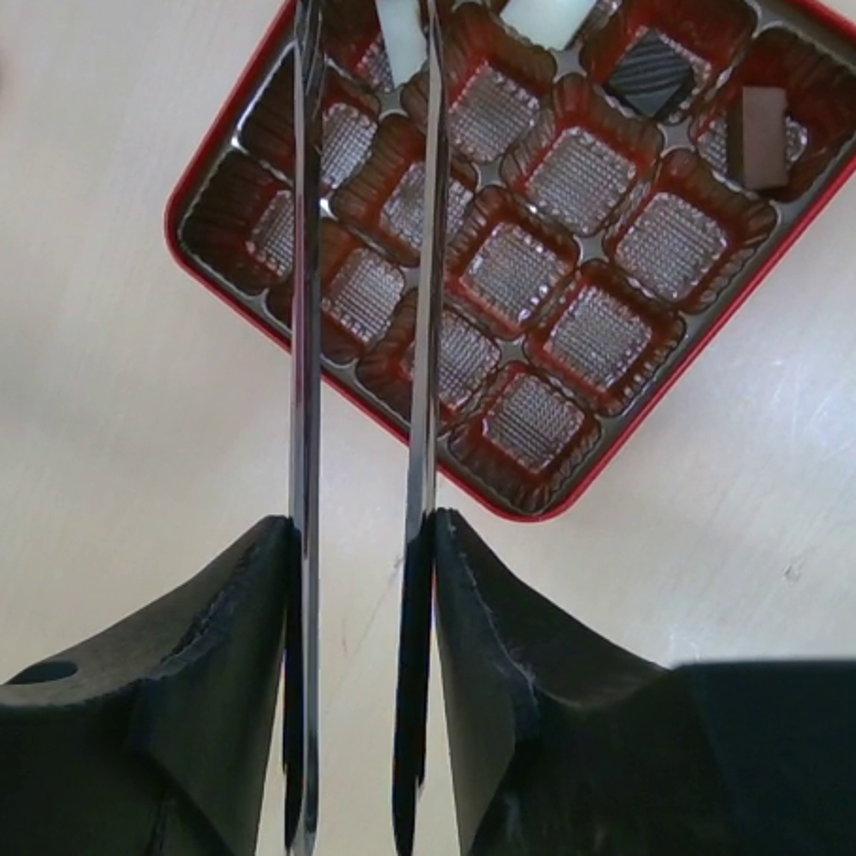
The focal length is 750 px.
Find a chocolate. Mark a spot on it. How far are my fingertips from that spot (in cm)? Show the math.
Where the fingertips would meet: at (362, 529), depth ≈ 14.9 cm
Chocolate: at (758, 108), depth ≈ 24.9 cm
Ahead = object depth − fingertip depth = 24.9 − 14.9 = 10.0 cm
Right of the fingertips ≈ 13.0 cm
Down from the fingertips ≈ -12.9 cm
Total distance = √(ahead² + right² + down²) = √(10.0² + 13.0² + (-12.9)²) = 20.9 cm
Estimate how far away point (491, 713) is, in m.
0.064
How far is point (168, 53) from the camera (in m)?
0.326
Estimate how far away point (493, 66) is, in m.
0.273
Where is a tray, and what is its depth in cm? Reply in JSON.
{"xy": [608, 244], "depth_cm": 28.1}
